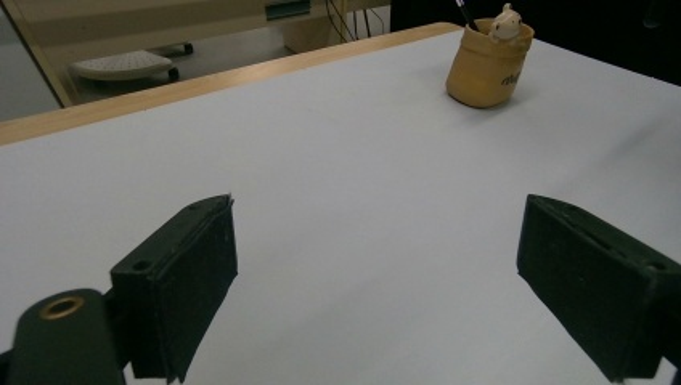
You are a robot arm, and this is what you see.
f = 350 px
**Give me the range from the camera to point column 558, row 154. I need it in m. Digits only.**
0.34

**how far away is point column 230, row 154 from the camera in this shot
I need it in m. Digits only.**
0.33

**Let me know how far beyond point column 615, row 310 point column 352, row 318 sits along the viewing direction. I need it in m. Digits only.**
0.14

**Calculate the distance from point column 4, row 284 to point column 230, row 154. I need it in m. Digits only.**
0.18

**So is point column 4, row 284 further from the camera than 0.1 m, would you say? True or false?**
True.

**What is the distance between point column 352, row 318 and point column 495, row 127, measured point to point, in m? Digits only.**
0.27

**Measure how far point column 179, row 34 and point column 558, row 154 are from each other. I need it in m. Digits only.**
1.39

